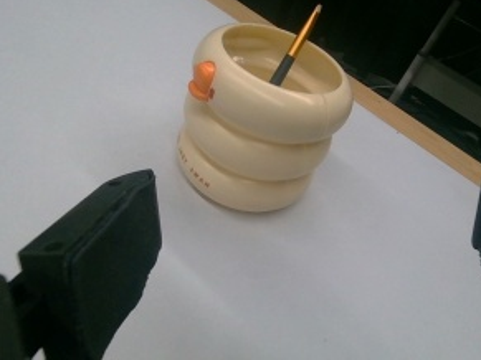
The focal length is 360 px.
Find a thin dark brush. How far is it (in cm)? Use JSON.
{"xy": [296, 45], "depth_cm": 24.4}
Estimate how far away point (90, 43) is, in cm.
32.4
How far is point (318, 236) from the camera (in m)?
0.261
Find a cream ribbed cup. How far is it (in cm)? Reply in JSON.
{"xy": [265, 119], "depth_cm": 19.4}
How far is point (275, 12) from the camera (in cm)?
153.5
